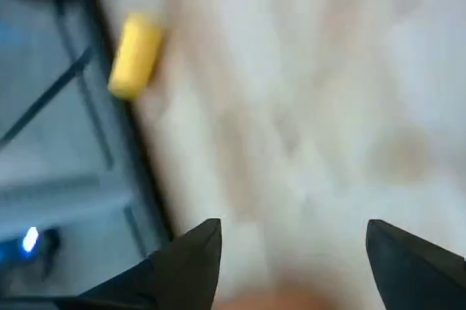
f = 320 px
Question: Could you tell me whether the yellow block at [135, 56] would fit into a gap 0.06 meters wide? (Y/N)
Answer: Y.

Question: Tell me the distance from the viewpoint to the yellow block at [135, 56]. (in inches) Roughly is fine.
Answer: 11 inches.

